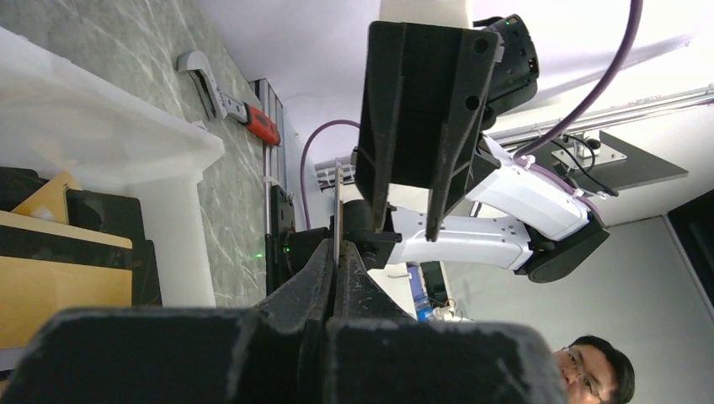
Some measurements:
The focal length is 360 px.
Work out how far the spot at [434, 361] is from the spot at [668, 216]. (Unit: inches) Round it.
Approx. 137 inches.
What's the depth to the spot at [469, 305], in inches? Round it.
Approx. 106 inches.
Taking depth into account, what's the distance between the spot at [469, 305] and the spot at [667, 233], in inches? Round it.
Approx. 59 inches.
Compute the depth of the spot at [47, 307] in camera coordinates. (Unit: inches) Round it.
Approx. 6 inches.
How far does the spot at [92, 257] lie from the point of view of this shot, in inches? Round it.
Approx. 7 inches.
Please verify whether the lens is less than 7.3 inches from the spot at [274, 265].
No.
